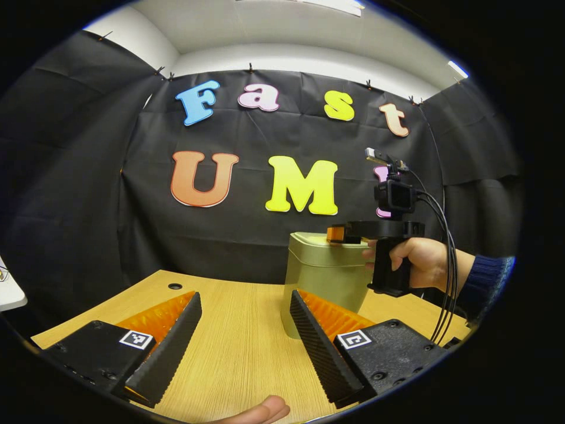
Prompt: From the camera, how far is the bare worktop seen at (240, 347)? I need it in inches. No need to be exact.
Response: Approx. 12 inches.

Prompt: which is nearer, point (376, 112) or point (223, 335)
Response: Point (223, 335).

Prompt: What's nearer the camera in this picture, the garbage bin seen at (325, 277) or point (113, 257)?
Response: The garbage bin seen at (325, 277).

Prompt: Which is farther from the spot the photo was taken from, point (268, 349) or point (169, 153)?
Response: Point (169, 153).

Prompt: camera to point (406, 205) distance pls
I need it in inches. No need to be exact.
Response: Approx. 9 inches.

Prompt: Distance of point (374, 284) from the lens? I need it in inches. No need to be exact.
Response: Approx. 10 inches.

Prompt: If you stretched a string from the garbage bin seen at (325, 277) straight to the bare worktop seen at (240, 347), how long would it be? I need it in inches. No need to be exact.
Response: Approx. 10 inches.

